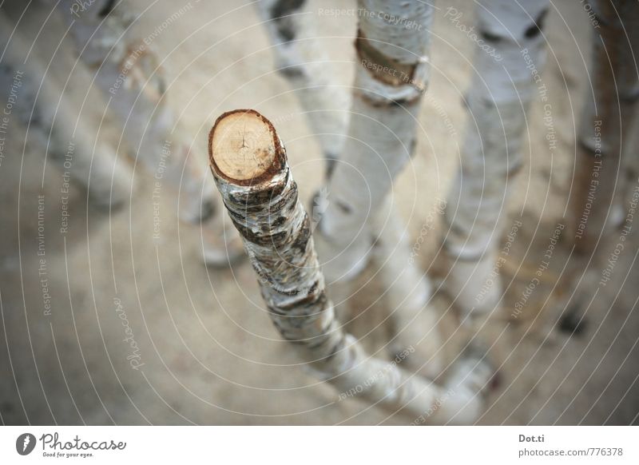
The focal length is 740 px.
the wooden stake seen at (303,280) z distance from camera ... 52 centimetres.
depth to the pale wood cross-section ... 43 centimetres.
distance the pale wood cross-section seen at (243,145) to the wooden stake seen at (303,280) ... 13 centimetres.
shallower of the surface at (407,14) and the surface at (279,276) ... The surface at (279,276).
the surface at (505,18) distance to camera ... 67 centimetres.
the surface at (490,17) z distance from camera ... 68 centimetres.
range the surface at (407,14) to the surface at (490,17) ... 12 centimetres.
